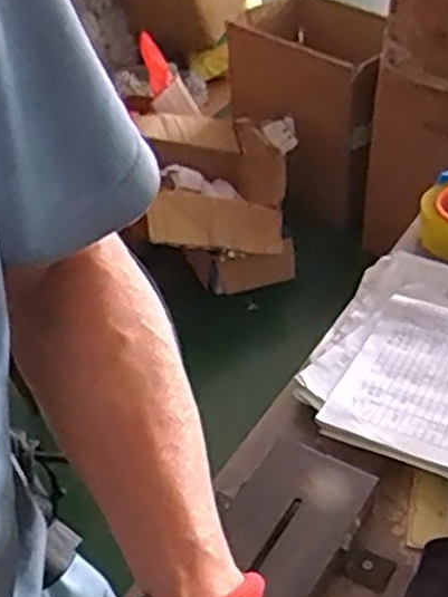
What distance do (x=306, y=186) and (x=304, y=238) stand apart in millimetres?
127

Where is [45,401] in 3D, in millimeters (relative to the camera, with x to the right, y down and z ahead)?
(-87, 52, 401)

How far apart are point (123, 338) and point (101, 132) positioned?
9.6 centimetres

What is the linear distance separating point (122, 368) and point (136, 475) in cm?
5.3

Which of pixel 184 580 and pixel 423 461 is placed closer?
pixel 184 580

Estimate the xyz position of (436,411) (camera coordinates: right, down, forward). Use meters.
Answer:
(0.206, 0.109, 0.748)

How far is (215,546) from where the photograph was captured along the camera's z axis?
0.349 metres

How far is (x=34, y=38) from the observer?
0.315 m

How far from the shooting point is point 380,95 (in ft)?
6.399

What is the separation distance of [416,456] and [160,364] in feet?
1.290

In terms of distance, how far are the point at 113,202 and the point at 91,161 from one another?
22 mm

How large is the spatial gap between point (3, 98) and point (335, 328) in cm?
60.7

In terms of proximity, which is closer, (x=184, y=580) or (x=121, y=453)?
(x=184, y=580)

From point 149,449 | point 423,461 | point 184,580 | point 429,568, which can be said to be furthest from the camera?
point 423,461

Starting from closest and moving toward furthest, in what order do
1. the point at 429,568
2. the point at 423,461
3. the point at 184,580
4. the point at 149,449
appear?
the point at 184,580, the point at 149,449, the point at 429,568, the point at 423,461

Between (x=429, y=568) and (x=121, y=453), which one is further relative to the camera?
(x=429, y=568)

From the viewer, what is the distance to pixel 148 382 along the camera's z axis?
38.5 centimetres

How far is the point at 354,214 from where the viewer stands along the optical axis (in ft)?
6.765

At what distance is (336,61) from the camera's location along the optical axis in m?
2.026

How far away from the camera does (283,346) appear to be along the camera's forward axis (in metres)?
2.169

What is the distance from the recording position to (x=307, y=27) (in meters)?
2.340

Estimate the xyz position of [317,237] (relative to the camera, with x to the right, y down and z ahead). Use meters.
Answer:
(0.241, -0.153, 2.035)

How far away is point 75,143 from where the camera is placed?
34.8 cm
